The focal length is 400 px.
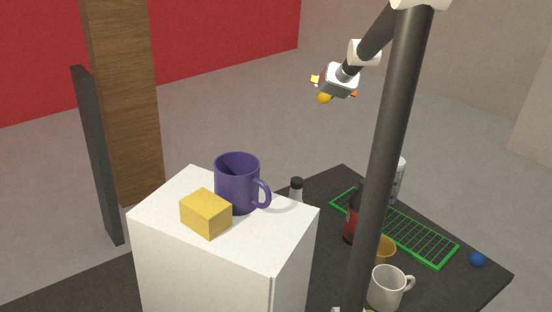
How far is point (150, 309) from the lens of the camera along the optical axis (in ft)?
2.543

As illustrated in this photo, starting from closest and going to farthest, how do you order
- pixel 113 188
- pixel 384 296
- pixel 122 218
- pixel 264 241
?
pixel 264 241
pixel 384 296
pixel 113 188
pixel 122 218

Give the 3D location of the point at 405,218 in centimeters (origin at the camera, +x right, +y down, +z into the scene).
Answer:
(37.9, 18.3, 117.6)

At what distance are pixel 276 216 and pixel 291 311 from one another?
0.628 ft

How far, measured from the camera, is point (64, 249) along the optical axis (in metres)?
2.190

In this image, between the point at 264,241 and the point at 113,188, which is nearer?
the point at 264,241

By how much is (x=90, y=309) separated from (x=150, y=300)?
0.214 meters

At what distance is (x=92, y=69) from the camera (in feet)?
6.923

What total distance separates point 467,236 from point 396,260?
1675mm

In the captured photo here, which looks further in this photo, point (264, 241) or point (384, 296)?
point (384, 296)

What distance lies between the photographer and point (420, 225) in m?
1.156

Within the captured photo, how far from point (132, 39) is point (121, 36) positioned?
0.058m

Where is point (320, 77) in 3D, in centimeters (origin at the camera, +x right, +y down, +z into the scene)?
(10.7, -18.8, 96.5)

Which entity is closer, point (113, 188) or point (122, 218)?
point (113, 188)

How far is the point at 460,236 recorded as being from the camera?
2.475 metres

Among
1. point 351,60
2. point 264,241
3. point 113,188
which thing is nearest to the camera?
point 264,241

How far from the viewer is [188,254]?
2.081 feet

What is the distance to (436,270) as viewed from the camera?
102.3 cm

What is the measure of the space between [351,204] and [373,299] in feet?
0.778

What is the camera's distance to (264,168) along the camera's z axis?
297.8cm

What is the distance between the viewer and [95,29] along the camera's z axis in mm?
1936

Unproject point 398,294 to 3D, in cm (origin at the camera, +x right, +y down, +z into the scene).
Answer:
(26.8, 30.4, 88.5)

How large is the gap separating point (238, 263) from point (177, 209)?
0.529ft
